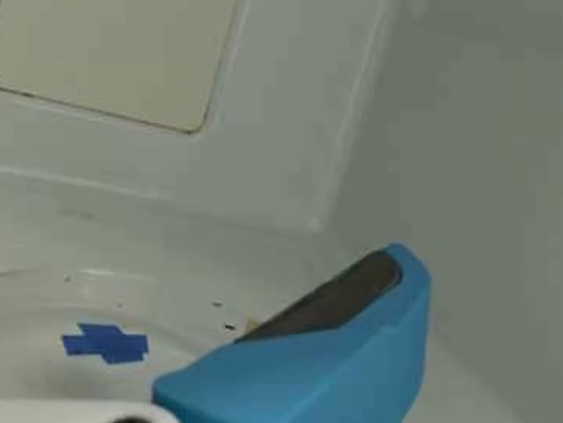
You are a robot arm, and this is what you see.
pixel (548, 14) depth estimate: 0.24 m
true distance pixel (535, 168) to pixel (506, 114): 0.03 m
Euclidean pixel (196, 403)–pixel (548, 14): 0.22 m
lens-to-pixel (506, 42) distance: 0.26 m
pixel (549, 6) distance to camera: 0.24 m
pixel (549, 6) distance from pixel (506, 42): 0.02 m
